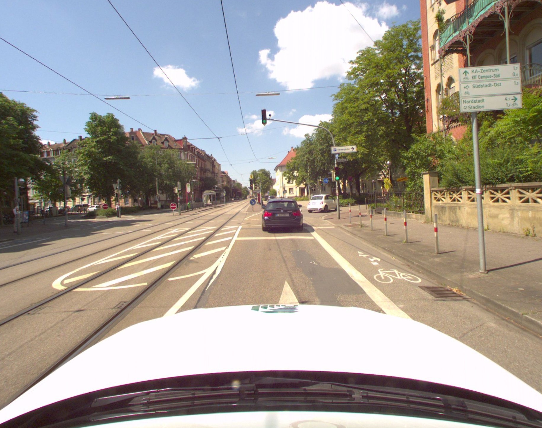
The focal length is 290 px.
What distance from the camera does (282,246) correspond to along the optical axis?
8.80m

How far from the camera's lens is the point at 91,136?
3685cm

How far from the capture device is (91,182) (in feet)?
126

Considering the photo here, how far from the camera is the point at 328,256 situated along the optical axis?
7219mm

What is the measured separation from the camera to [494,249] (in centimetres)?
646

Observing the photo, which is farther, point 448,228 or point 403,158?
point 403,158

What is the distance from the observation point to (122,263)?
277 inches

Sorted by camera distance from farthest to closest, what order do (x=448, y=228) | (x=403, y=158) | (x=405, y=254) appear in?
(x=403, y=158) > (x=448, y=228) > (x=405, y=254)

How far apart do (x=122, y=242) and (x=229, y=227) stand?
4845 millimetres

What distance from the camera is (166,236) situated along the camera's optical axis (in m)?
12.0

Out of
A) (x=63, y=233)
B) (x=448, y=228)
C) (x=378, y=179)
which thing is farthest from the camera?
(x=378, y=179)

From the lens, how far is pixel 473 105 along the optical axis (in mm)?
4842

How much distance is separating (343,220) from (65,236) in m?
15.0

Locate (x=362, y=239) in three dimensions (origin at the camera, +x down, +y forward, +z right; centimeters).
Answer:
(83, 977, 307)

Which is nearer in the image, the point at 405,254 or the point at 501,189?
the point at 405,254

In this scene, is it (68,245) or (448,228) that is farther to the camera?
(68,245)

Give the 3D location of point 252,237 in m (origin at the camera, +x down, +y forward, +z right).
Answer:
(0.84, 10.59, -0.68)

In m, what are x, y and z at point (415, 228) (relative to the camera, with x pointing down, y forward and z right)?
(0.48, 10.50, 5.22)

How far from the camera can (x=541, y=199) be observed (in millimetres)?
7143

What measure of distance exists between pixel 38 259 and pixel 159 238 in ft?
12.5

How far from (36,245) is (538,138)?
18.6 metres

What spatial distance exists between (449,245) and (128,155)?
130 feet

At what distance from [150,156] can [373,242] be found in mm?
54894
